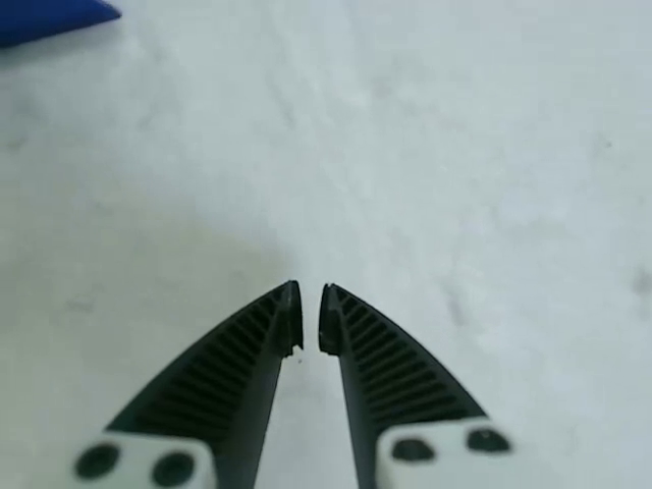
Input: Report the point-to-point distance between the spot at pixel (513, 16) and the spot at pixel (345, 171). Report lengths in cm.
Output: 6.5 cm.
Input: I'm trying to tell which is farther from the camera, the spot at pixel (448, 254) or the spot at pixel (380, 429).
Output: The spot at pixel (448, 254).
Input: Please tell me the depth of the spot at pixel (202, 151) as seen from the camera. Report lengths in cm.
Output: 13.7 cm.
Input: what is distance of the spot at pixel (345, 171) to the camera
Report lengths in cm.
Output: 13.9 cm.
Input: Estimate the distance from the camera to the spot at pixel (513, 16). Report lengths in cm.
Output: 13.4 cm.
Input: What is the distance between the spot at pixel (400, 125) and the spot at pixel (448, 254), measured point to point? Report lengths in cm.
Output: 4.2 cm.
